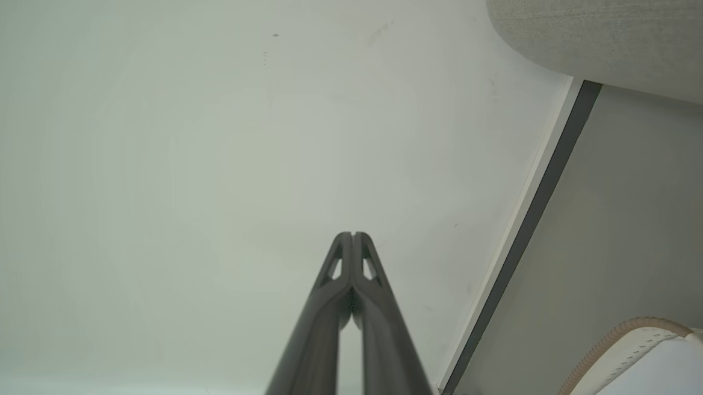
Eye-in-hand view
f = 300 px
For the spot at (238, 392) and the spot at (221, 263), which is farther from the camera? spot at (238, 392)
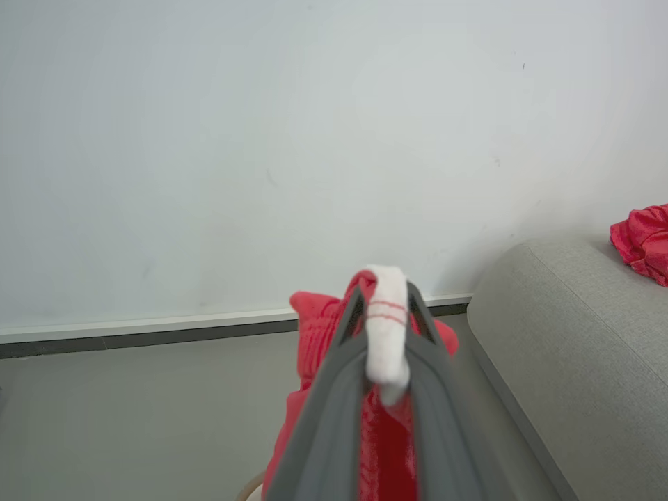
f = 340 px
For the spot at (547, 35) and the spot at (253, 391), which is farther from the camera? spot at (253, 391)
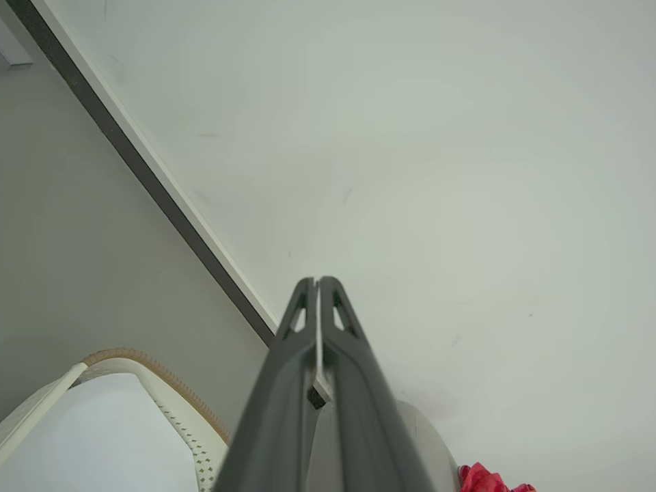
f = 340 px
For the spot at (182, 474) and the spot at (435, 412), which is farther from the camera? spot at (435, 412)
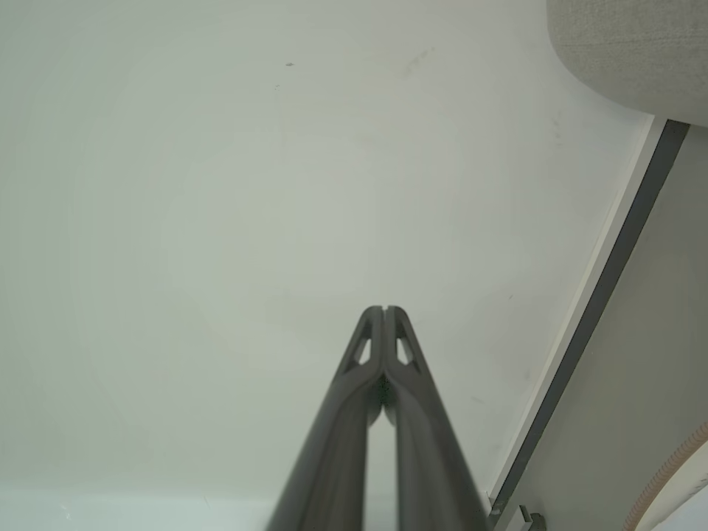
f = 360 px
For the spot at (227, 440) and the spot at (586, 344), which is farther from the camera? spot at (227, 440)
